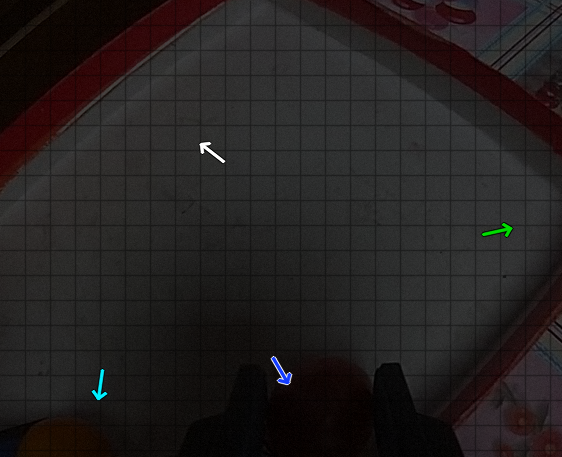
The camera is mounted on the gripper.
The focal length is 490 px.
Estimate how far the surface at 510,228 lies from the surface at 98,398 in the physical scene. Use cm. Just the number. 15.5
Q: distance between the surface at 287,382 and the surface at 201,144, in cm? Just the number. 11.2
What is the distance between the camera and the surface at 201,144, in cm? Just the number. 19.7
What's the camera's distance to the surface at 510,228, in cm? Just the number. 15.5
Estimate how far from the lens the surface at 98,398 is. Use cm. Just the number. 15.4
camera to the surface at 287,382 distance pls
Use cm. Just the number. 11.9
